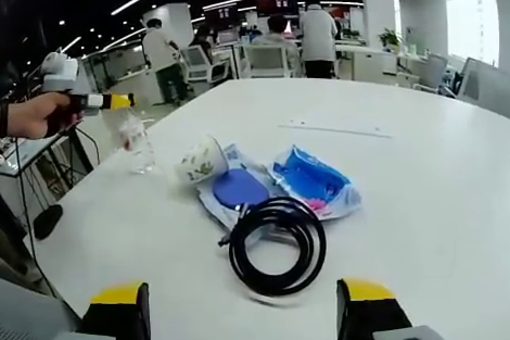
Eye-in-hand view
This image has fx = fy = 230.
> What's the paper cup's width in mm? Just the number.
56
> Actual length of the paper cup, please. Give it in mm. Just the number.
81
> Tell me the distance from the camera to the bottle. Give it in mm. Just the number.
427
